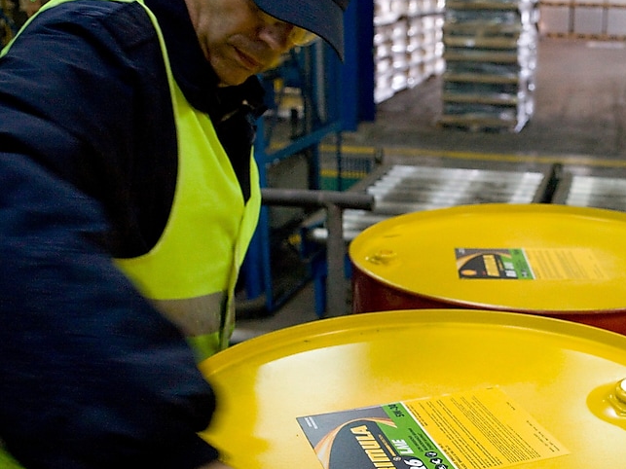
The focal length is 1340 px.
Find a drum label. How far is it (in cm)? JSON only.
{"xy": [425, 440], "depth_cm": 143.2}
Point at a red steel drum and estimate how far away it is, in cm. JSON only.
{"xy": [551, 271], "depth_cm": 190.5}
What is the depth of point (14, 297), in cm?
107.0
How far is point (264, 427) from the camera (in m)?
1.445
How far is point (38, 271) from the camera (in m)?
1.074
